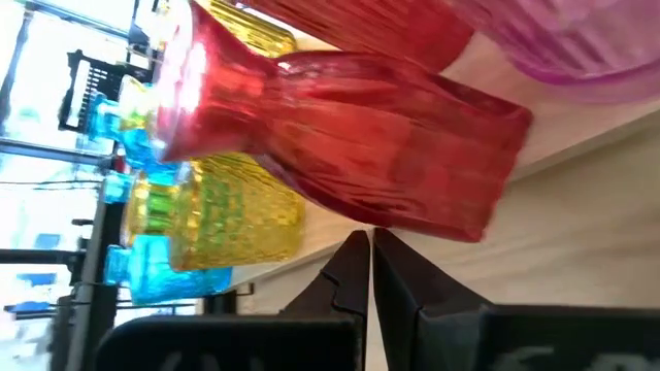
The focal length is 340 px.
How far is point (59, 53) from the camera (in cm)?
266.8
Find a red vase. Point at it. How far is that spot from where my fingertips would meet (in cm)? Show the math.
Where the fingertips would meet: at (370, 242), depth ≈ 10.9 cm
Red vase: at (390, 142), depth ≈ 10.8 cm
Forward = object depth − fingertip depth = 10.8 − 10.9 = -0.1 cm
Right of the fingertips ≈ 0.6 cm
Down from the fingertips ≈ -3.2 cm
Total distance = √(forward² + right² + down²) = √((-0.1)² + 0.6² + (-3.2)²) = 3.3 cm
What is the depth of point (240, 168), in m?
0.212
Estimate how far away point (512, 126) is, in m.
0.115
